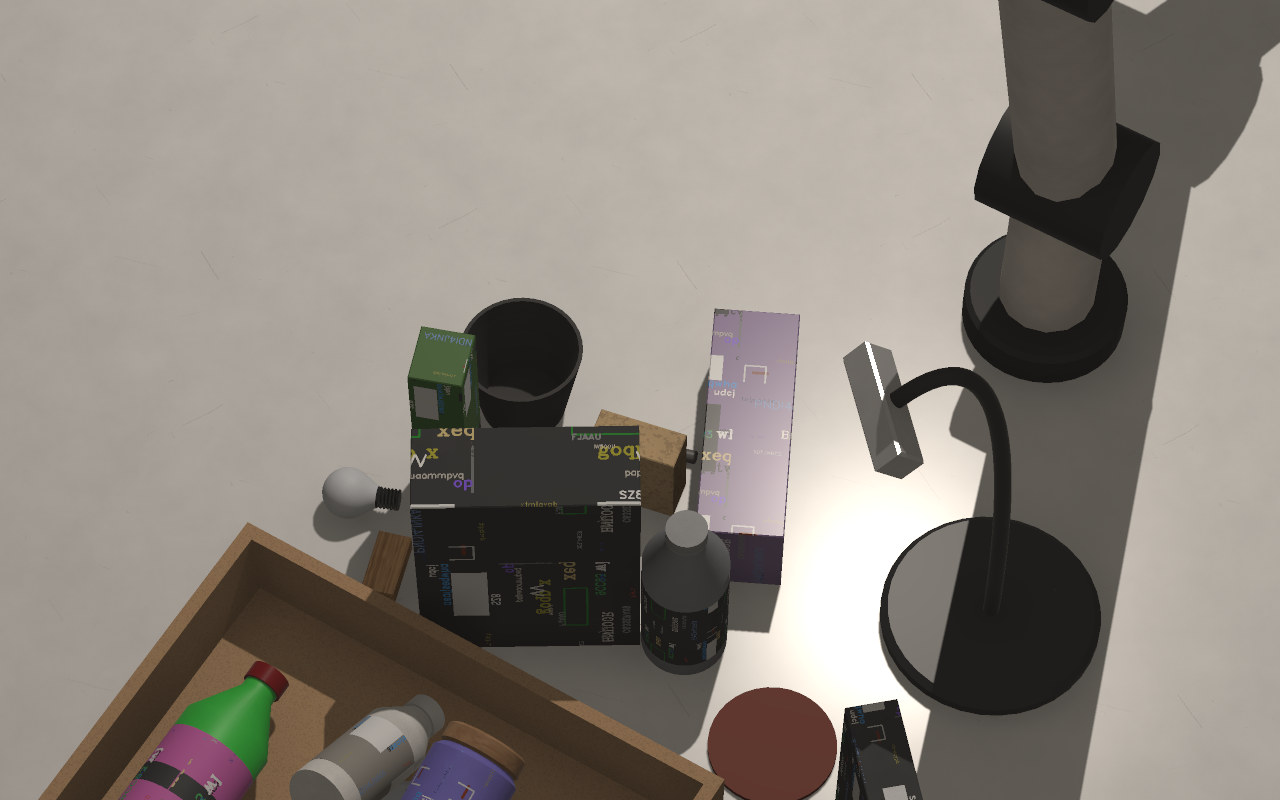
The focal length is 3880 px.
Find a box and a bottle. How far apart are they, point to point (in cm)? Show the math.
Box: at (749, 439), depth ≈ 284.9 cm
Bottle: at (371, 754), depth ≈ 269.7 cm
Offset across the image ≈ 34.4 cm
Depth offset = 284.9 − 269.7 = 15.2 cm
Distance = √(offset across the image² + depth offset²) = √(34.4² + 15.2²) = 37.6 cm
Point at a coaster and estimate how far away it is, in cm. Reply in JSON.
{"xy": [772, 745], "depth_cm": 279.4}
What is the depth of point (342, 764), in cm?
268.2
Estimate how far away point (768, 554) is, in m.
2.829
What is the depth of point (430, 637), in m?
2.761
